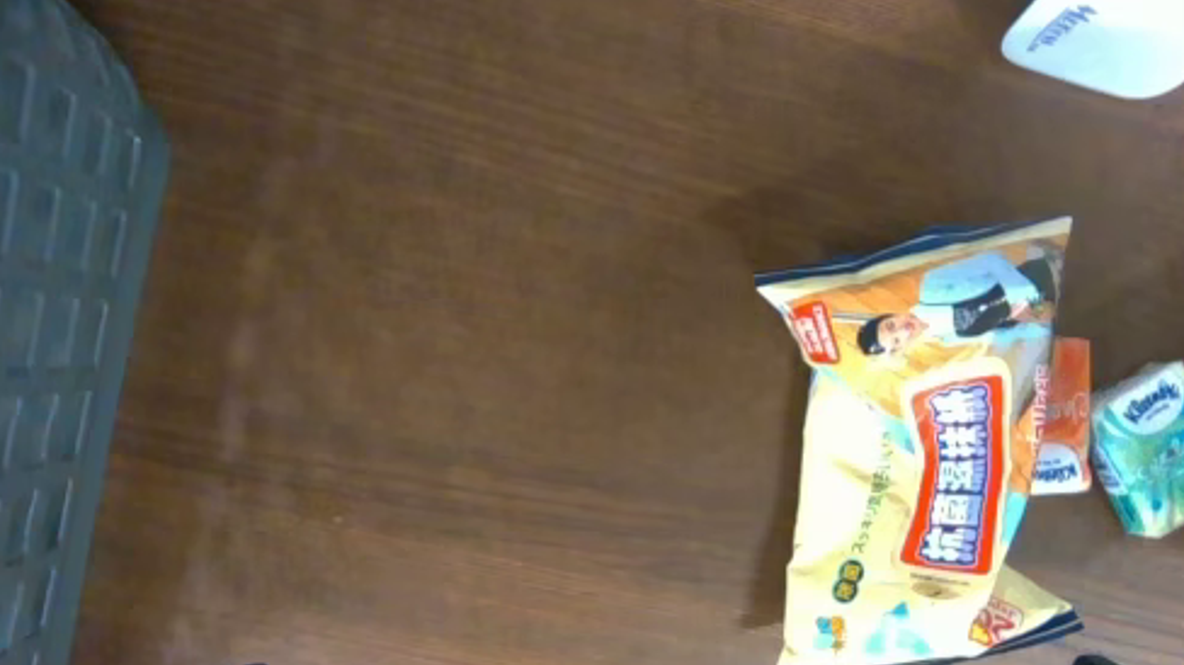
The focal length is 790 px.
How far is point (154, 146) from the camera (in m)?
0.342
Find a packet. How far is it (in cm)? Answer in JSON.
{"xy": [1061, 474], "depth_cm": 37.5}
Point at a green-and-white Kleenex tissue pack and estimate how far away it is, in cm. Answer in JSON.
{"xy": [1158, 452], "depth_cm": 38.0}
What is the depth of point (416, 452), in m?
0.376
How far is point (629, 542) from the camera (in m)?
0.387
